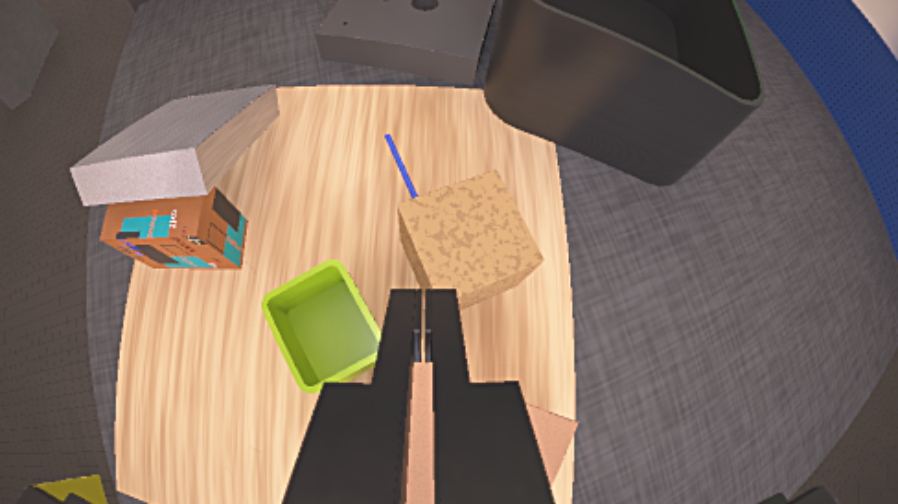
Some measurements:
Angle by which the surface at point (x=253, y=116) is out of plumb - 1°
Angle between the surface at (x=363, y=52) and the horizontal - 90°
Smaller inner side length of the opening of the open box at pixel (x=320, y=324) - 2.1 inches
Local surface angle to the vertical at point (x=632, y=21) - 90°
